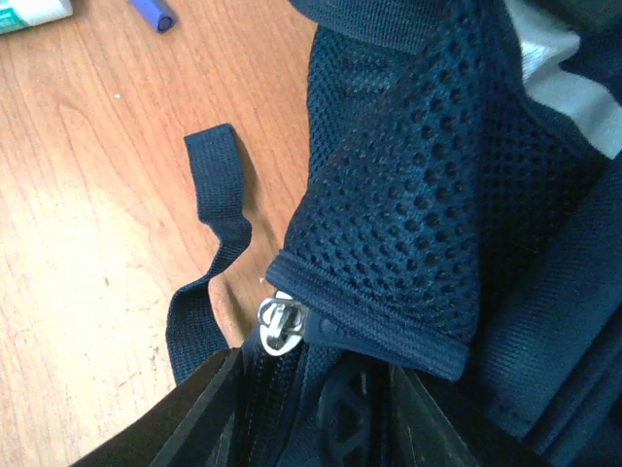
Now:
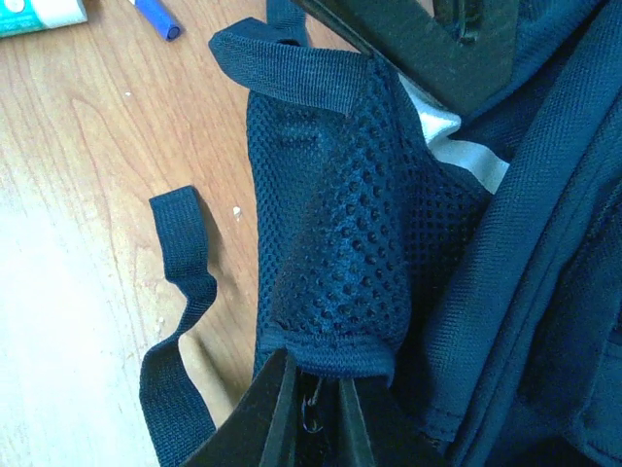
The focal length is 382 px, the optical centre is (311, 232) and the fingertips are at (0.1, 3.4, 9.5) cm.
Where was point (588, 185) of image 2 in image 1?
out of view
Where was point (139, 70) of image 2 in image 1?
[129, 69]
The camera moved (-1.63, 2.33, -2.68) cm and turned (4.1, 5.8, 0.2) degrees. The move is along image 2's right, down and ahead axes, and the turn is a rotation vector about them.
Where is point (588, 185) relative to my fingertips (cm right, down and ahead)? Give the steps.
Same point in image 1: out of view, so can't triangulate
Depth by eye ≈ 10.4 cm
Right of the camera = (x - centre x) · depth / focal length = (588 - 311) · 10.4 / 382 = 7.5 cm
Down from the camera = (y - centre y) · depth / focal length = (185 - 232) · 10.4 / 382 = -1.3 cm
Offset = (right, down, depth) - fingertips = (7.5, -1.3, 10.4) - (0.1, 3.4, 9.5) = (7.4, -4.7, 0.9) cm
Would closing now pinch that exact spot? no
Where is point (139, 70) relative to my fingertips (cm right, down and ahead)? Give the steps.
Same point in image 1: (129, 69)
Lens distortion: small
Without the rotation = (129, 69) rotated by (-4.1, -5.8, -0.2) degrees = (84, 93)
Shift in x = 84 - 139 = -55 px
Pixels from centre = 84 - 311 = -227 px
Depth = (focal length · move right - pixels from centre · move ahead) / shift = (382 · (-1.63) - (-227) · (-2.68)) / (-55) = (-622.66 - 608.36) / (-55) = -1231.02 / (-55) = 22.4 cm
Right of the camera ≈ -10.2 cm
Down from the camera ≈ -9.6 cm
Offset = (right, down, depth) - fingertips = (-10.2, -9.6, 22.4) - (0.1, 3.4, 9.5) = (-10.3, -13.0, 12.9) cm
Would closing now pinch that exact spot? no
